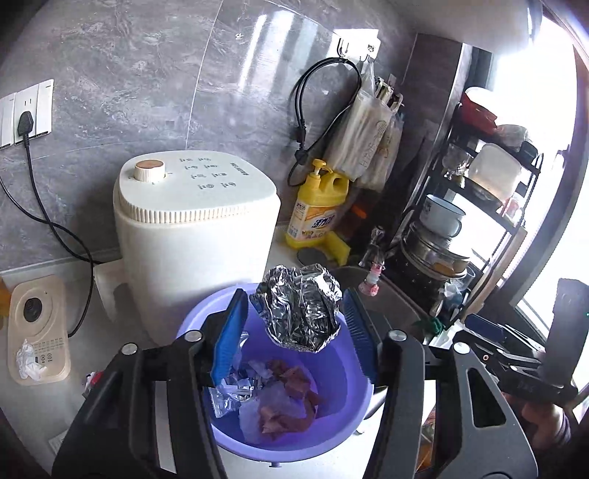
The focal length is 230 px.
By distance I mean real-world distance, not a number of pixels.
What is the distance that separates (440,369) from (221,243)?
0.669 ft

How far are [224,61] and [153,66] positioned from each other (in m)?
0.122

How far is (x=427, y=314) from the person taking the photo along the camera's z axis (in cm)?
50.0

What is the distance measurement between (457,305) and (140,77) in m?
0.882

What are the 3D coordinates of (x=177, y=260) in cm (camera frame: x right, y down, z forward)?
(-11.0, 2.3, 19.4)

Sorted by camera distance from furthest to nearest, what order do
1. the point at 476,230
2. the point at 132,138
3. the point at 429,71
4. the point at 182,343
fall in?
the point at 476,230, the point at 429,71, the point at 132,138, the point at 182,343

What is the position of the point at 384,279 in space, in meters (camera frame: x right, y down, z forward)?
(0.260, 0.125, 0.609)

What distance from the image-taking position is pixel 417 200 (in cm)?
60.8

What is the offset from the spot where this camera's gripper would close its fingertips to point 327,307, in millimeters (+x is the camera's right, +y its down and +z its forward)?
(18, 2, -17)

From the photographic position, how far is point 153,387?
0.061 metres

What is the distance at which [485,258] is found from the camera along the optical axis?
56.5 cm

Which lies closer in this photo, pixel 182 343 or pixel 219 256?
pixel 182 343

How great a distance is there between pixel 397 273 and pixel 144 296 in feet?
1.995

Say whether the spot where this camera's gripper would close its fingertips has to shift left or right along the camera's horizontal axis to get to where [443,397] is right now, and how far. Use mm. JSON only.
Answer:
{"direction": "right", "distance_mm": 51}

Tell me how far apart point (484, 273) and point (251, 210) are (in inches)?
29.33

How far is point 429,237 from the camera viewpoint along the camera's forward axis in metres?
0.541

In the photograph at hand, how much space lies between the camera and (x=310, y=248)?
606 mm

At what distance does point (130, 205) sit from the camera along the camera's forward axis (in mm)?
160

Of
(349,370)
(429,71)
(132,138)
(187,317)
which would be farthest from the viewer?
(429,71)

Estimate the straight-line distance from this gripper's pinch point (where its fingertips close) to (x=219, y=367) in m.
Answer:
0.067

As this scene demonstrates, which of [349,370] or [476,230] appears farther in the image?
[476,230]

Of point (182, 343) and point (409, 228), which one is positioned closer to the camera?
point (182, 343)

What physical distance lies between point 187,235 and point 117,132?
0.842ft

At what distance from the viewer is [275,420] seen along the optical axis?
0.665 feet

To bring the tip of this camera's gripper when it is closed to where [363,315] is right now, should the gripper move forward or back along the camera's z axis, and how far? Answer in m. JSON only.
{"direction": "back", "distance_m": 0.037}

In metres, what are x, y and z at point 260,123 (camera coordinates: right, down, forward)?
(-0.066, -0.222, 0.406)

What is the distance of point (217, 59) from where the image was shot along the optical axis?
0.905ft
